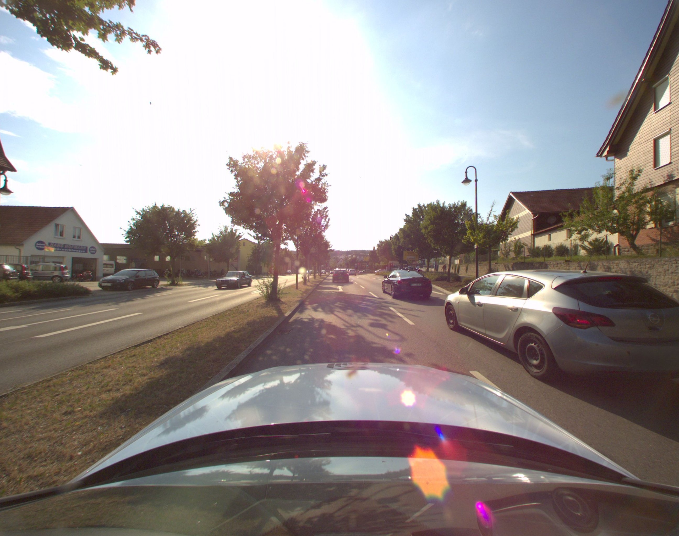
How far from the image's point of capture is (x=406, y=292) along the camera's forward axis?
11312 mm

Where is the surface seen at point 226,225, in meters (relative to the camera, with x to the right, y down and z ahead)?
(-15.38, -5.22, 33.09)

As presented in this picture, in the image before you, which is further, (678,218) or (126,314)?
(678,218)

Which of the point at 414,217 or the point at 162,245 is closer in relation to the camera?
the point at 162,245

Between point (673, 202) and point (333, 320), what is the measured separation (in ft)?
59.3

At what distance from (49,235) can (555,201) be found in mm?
52765

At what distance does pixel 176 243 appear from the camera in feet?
74.6

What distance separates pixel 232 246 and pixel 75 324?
94.0 ft

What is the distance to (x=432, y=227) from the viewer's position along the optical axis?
20.1 meters

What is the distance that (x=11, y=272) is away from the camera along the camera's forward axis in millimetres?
16209

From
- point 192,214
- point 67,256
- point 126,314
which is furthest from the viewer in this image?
point 67,256

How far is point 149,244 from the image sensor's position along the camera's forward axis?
805 inches

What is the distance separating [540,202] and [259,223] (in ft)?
104

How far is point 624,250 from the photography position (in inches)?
603

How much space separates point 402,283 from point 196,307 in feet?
28.9

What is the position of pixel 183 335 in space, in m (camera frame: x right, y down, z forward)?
(-3.45, 1.45, 5.44)

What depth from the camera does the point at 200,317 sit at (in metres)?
8.07

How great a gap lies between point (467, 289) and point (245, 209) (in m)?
6.88

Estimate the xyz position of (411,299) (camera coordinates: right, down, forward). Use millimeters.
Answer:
(3127, 1542, 11871)

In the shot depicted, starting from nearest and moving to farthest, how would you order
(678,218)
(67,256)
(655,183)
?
(678,218)
(655,183)
(67,256)

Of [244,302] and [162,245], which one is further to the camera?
[162,245]

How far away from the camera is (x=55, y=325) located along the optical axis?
7174 millimetres

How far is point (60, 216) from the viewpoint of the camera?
2604 cm
